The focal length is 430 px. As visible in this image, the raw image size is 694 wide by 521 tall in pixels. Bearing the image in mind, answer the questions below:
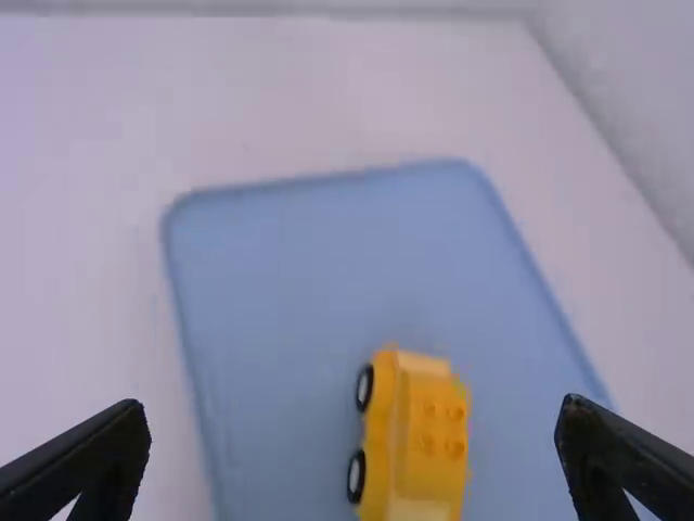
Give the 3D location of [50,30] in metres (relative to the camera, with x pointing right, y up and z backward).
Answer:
(-0.241, 0.190, -0.342)

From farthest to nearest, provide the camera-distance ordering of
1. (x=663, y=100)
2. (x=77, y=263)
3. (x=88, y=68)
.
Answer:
(x=663, y=100), (x=88, y=68), (x=77, y=263)

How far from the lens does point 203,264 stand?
28.2 centimetres

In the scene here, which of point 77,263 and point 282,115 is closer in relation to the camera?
point 77,263

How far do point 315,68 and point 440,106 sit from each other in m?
0.13

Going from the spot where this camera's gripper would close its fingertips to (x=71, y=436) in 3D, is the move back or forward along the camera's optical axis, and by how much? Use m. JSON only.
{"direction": "back", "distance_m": 0.021}

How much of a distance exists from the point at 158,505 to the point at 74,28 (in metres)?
0.37

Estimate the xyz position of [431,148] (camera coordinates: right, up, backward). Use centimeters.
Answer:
(7.5, 10.7, -38.8)

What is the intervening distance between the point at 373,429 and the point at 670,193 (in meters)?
0.42

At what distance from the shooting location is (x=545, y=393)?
0.31 meters

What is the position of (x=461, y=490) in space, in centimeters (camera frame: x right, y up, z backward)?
(5.4, -10.7, -20.2)

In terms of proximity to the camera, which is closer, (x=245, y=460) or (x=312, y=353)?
(x=245, y=460)

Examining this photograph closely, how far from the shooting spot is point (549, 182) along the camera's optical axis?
0.41 metres

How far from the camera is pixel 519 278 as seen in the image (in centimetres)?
34.6

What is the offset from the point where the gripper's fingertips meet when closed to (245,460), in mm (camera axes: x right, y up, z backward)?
(-59, -75, -143)

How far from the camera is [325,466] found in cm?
24.7

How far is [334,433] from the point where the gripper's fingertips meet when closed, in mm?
175

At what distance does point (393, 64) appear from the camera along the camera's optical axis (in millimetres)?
428

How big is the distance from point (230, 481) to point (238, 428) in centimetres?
2.8

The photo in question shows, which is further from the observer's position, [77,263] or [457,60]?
[457,60]

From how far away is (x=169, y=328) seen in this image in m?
0.26

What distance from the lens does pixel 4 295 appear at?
0.25 meters

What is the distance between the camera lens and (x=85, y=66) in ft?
1.09

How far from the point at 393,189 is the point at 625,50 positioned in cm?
33.2

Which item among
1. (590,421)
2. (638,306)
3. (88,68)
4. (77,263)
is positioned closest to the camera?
(590,421)

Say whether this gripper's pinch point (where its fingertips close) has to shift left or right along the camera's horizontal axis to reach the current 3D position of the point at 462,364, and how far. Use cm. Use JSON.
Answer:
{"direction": "right", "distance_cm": 7.9}

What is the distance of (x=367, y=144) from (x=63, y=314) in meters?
0.26
